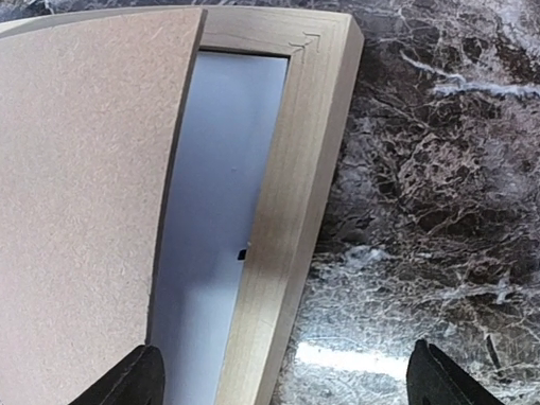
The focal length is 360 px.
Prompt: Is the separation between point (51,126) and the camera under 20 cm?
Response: Yes.

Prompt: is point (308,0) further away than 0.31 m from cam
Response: No.

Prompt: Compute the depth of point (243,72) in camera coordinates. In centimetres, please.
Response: 12.4 cm.

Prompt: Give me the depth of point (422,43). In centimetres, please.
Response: 12.1 cm.

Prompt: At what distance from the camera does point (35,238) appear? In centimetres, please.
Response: 12.1 cm.

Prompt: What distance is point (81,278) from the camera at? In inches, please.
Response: 4.4 in.

